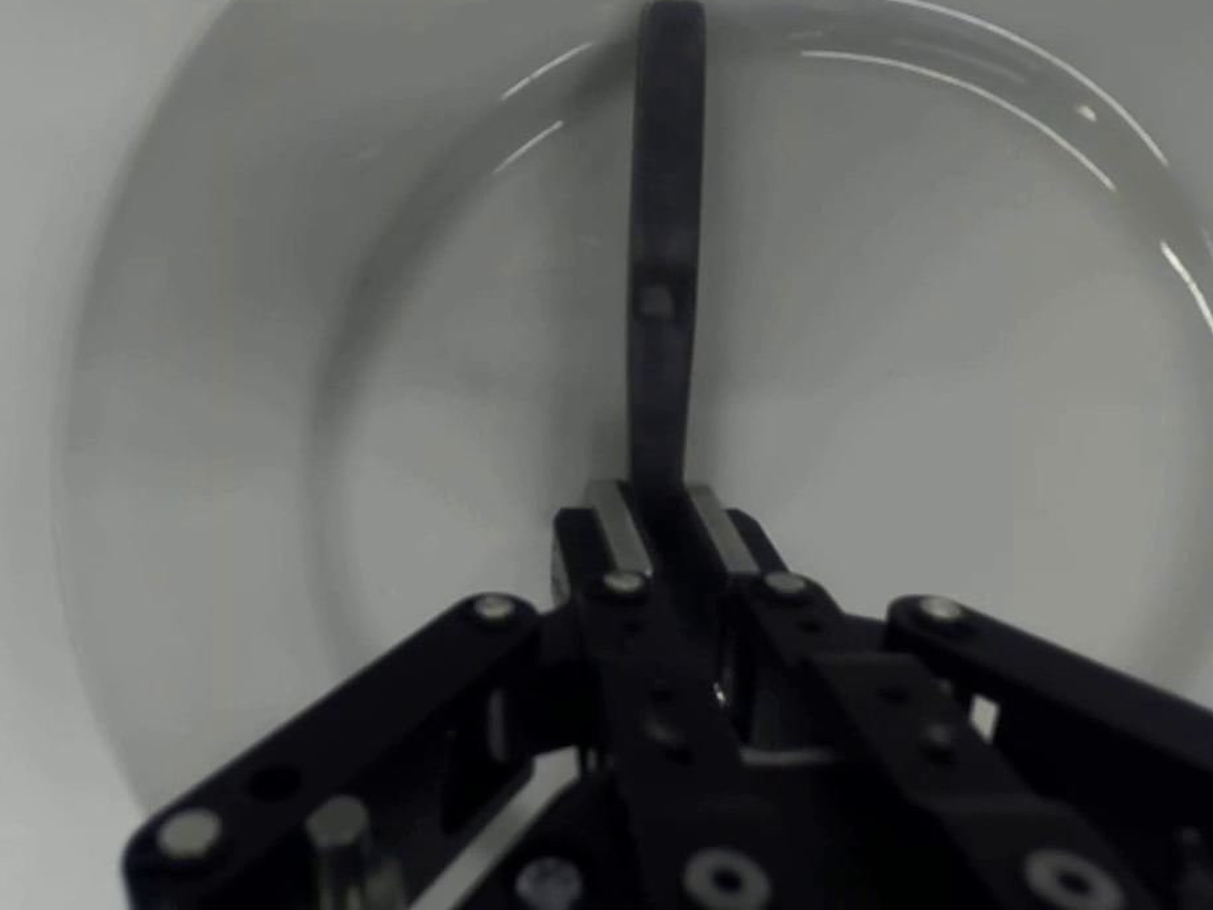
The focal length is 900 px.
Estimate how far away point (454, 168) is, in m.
0.157
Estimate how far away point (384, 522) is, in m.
0.169
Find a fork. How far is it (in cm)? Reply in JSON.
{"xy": [666, 199], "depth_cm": 14.7}
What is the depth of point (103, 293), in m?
0.146
